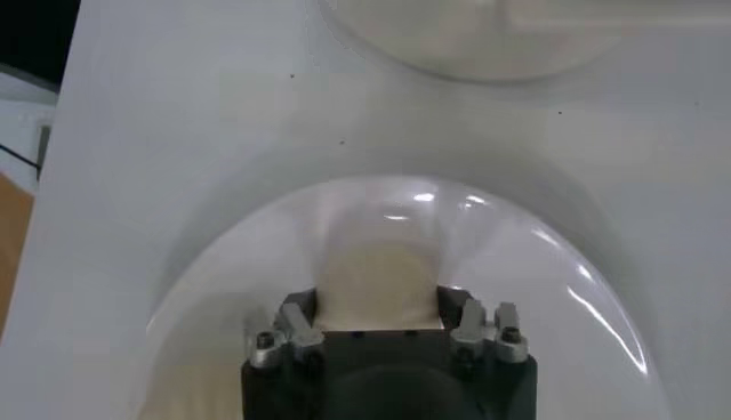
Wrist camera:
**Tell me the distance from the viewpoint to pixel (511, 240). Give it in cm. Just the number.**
23.6

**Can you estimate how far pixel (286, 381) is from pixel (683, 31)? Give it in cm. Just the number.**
35.5

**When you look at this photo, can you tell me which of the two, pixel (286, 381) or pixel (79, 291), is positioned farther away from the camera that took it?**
pixel (79, 291)

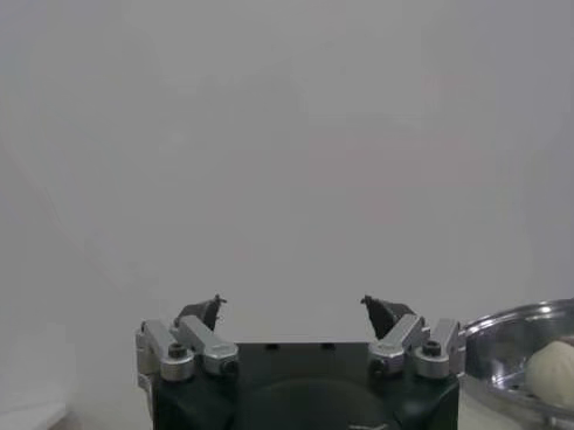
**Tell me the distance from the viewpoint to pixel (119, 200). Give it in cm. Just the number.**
66.2

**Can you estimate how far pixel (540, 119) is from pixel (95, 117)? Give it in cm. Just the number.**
75.0

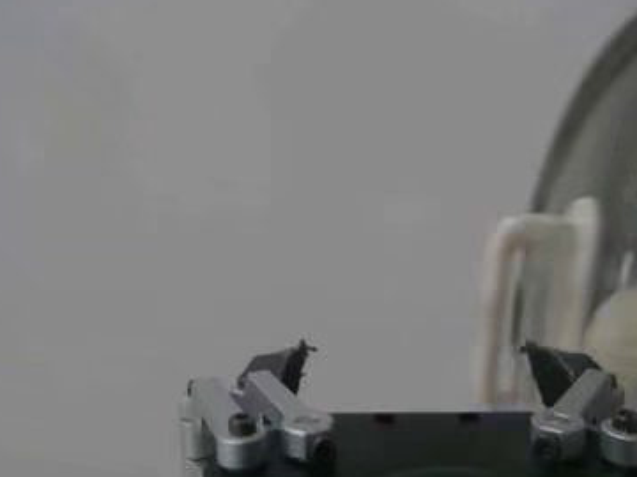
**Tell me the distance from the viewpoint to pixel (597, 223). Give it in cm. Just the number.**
34.5

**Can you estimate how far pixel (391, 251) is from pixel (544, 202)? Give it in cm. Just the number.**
21.0

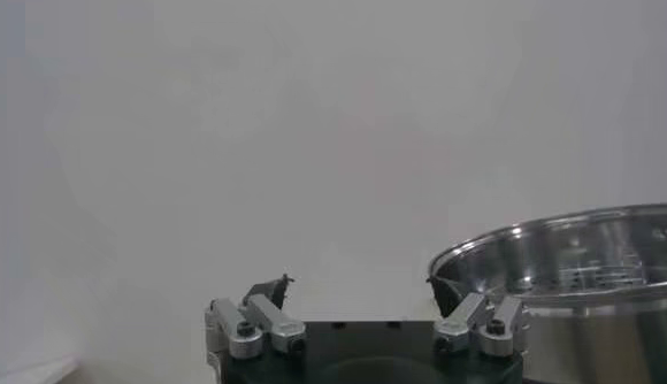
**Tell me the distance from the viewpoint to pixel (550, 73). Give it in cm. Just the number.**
66.8

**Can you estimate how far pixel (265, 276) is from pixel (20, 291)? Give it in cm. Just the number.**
42.4

